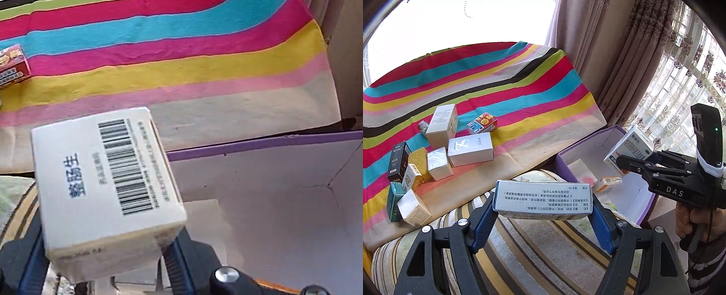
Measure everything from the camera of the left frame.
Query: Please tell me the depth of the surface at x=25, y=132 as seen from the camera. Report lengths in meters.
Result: 0.270 meters
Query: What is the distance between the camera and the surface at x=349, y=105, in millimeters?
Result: 981 millimeters
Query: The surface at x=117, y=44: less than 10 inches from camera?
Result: Nope
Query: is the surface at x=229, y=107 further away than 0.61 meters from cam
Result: Nope
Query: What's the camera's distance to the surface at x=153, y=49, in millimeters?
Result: 358 millimeters
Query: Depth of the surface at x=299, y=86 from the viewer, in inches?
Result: 13.3 inches
